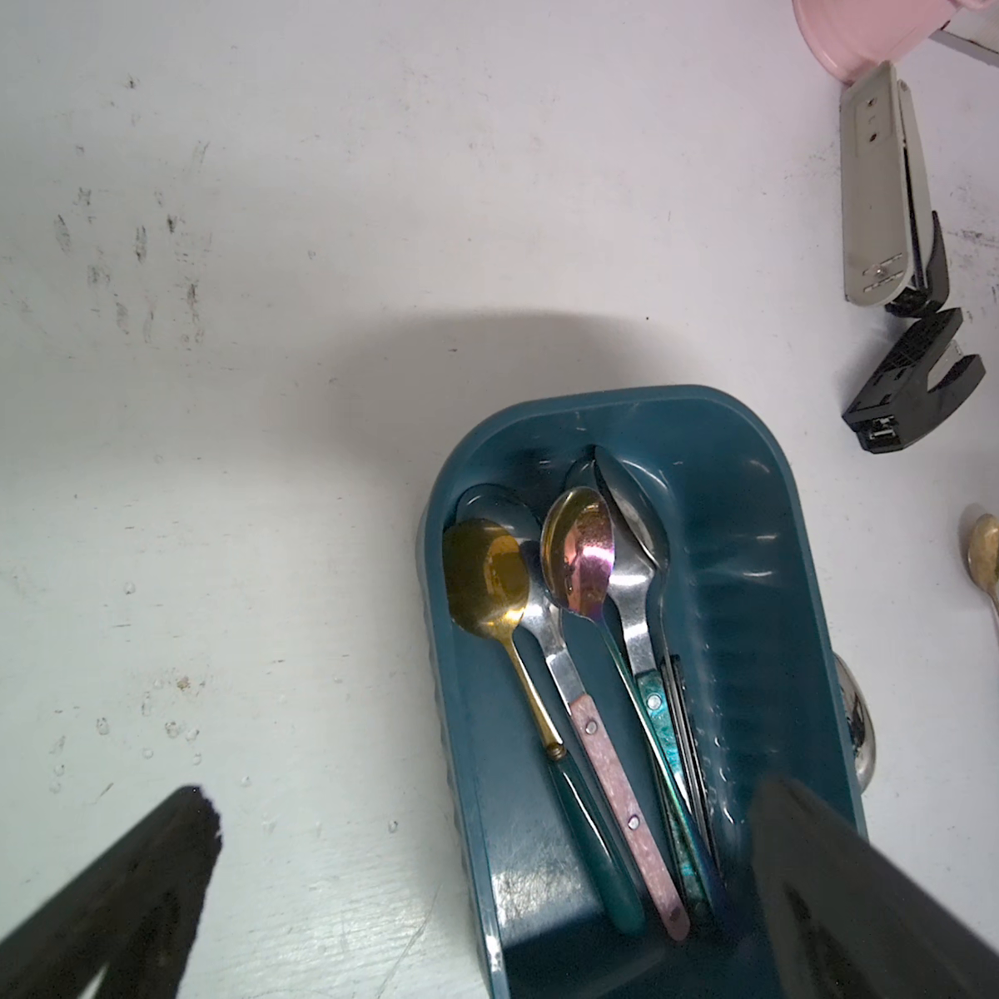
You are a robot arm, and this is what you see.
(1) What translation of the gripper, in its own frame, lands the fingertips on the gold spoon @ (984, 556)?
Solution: 32.8 cm to the right, 11.5 cm down, 25.1 cm forward.
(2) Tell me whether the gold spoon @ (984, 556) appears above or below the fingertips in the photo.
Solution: Above.
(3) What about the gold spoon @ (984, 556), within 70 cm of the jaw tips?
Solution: Yes.
